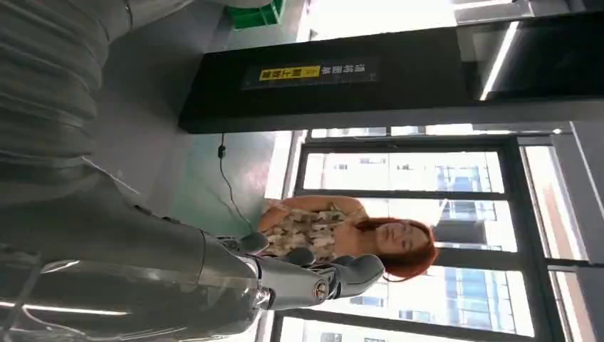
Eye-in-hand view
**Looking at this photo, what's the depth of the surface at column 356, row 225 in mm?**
1142

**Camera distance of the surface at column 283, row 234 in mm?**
1177

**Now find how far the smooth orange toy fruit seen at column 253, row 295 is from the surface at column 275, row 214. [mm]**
Not in frame.

